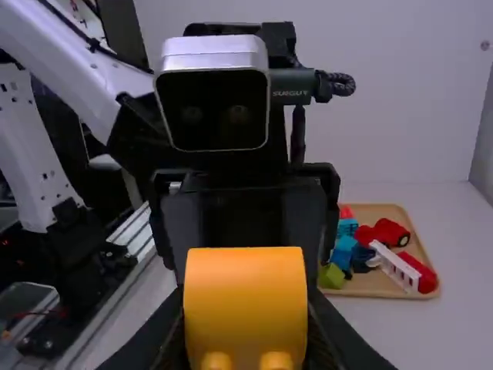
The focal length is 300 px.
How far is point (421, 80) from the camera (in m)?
0.667
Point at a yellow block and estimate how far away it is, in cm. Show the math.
Location: (245, 300)
Edge pixels: (184, 308), (306, 308)
Span in the image = 306 - 184 = 122 px
Actual span: about 3.1 cm
Depth = focal length * actual span / span in the image = 300 * 3.1 / 122 = 7.6 cm
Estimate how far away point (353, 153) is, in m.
0.775
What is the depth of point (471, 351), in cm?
37.2
